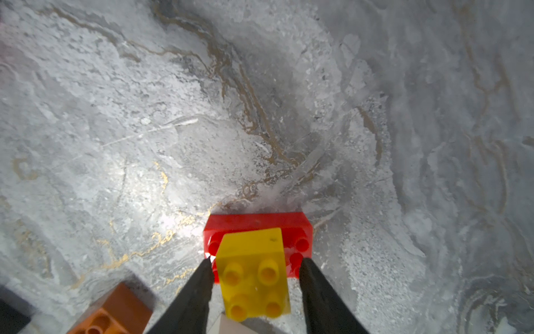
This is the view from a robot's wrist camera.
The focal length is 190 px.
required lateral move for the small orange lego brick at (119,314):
left
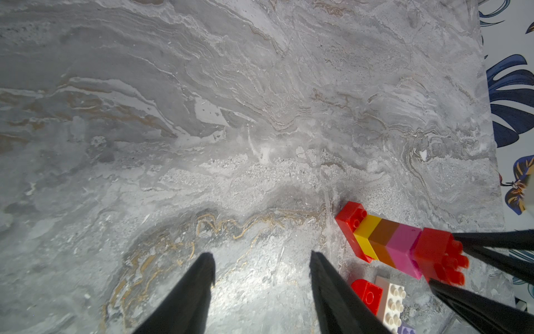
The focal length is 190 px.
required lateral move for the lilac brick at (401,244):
right
